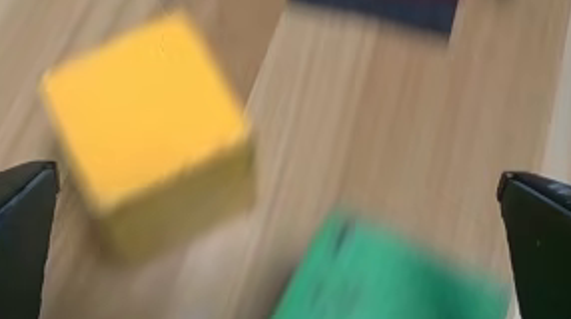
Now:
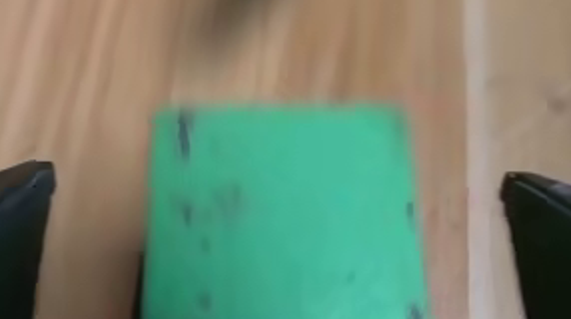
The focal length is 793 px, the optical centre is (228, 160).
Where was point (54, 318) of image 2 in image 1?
out of view
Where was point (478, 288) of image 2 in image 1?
out of view
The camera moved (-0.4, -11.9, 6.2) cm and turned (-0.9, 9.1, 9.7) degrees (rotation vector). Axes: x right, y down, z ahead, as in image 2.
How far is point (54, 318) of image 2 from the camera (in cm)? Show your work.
In image 1: out of view, so can't triangulate
Estimated depth ~ 19.2 cm
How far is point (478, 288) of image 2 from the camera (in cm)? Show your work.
In image 1: out of view, so can't triangulate
Estimated depth ~ 19.5 cm
